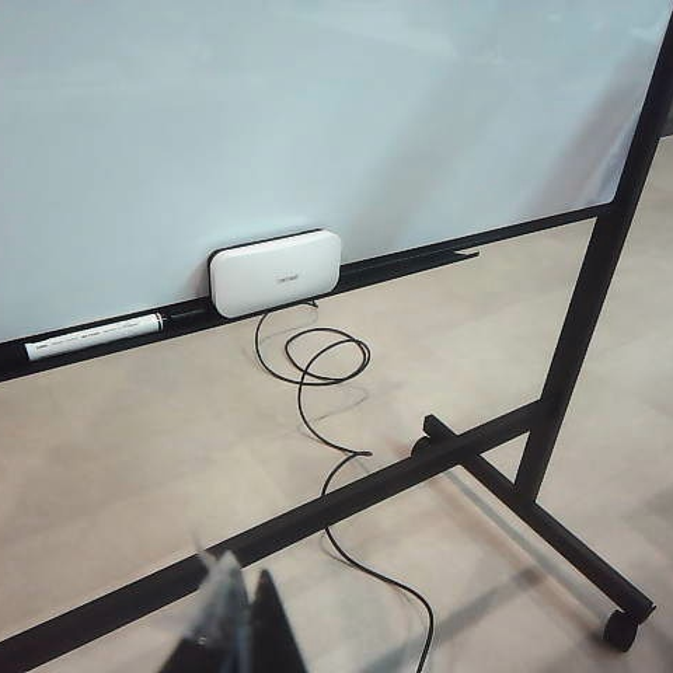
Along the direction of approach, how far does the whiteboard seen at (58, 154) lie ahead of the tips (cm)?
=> 39.3
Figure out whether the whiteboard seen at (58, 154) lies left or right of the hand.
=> left
